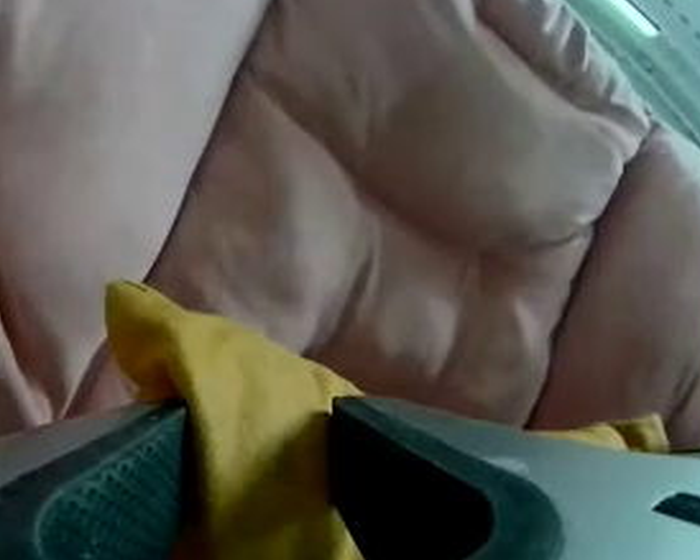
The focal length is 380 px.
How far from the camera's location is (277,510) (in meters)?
0.094

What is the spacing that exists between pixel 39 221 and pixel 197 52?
0.094m

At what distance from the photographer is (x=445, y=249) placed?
0.282 metres

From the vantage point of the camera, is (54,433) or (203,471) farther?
(203,471)

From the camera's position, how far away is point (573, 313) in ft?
1.141

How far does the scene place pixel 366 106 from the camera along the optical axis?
0.686 feet

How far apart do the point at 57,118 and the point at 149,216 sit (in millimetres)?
65

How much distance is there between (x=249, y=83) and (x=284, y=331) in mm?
143

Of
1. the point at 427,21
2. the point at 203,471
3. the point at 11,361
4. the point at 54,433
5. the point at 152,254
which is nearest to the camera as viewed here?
the point at 54,433

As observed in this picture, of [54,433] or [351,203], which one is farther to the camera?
[351,203]

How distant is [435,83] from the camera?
21.4 centimetres

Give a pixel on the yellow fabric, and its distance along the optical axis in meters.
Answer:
(269, 545), 0.091 meters

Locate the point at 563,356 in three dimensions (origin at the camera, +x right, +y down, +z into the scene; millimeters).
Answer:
(190, 71, 342)

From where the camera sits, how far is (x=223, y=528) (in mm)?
85

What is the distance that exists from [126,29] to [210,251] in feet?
0.385

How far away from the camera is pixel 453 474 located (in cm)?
6.8

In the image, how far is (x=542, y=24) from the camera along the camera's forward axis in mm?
226

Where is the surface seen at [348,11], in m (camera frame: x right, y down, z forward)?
(0.006, -0.146, 0.183)
